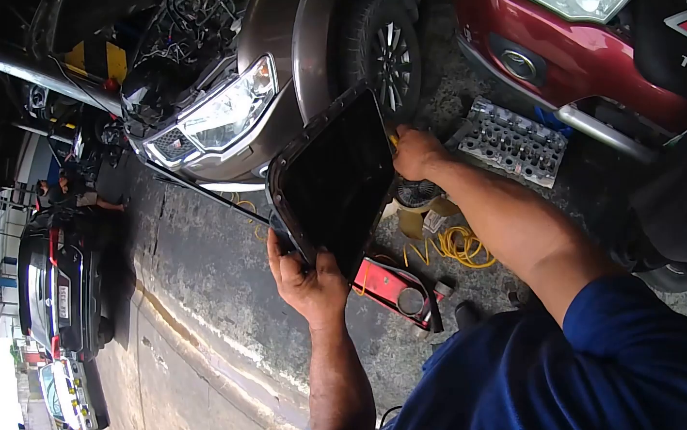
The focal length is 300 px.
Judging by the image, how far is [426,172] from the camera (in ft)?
1.41

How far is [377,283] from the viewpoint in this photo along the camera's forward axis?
53.59 inches

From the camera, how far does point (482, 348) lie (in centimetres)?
32.7

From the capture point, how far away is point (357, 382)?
1.237ft

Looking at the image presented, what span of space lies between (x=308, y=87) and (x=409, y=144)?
60.1 cm

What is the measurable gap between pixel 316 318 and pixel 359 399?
141 millimetres

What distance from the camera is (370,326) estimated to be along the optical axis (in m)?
1.48

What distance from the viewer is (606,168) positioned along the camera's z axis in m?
1.04

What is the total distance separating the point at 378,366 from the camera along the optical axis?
142.2cm

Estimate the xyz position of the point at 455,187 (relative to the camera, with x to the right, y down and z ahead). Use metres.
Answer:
(0.150, -0.039, 0.385)

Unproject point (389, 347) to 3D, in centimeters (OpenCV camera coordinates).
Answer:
(22.6, 68.2, 142.3)

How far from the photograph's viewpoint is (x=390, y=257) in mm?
1455

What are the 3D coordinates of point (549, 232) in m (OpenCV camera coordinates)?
(0.210, 0.013, 0.254)

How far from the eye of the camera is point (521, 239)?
28.2 cm

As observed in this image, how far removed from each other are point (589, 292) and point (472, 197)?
0.20 metres
